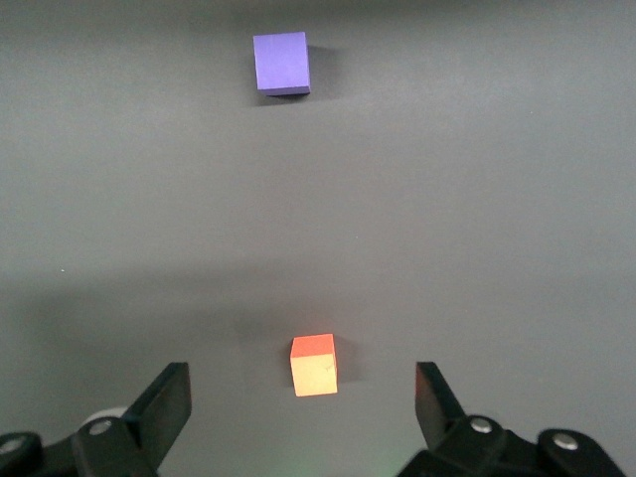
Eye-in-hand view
Question: If you scatter-plot the objects' pixel coordinates on matplotlib's default y-up axes without inverting them, which of the orange block at column 314, row 370 or the purple block at column 281, row 55 is plotted higher?
[A] the purple block [B] the orange block
Answer: B

Question: Cutting away the image from the top down, is the orange block at column 314, row 370 gone before the purple block at column 281, row 55?
[A] yes [B] no
Answer: B

